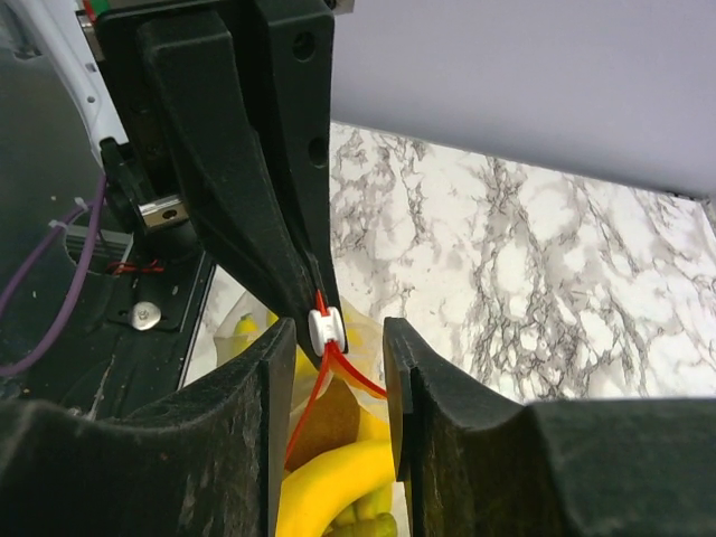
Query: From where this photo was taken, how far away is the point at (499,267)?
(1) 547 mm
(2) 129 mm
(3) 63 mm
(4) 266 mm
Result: 1
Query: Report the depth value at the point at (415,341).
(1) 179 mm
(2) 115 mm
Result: 2
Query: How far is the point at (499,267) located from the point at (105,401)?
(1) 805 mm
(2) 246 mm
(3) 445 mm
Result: 3
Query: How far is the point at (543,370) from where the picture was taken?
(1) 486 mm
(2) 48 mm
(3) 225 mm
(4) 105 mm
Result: 1
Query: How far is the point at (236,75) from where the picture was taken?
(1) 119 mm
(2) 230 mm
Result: 1
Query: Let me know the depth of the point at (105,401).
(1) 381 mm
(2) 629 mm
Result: 1
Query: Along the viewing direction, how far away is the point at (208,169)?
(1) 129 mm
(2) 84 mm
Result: 1
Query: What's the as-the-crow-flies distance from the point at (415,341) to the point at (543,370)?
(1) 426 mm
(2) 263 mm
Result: 1
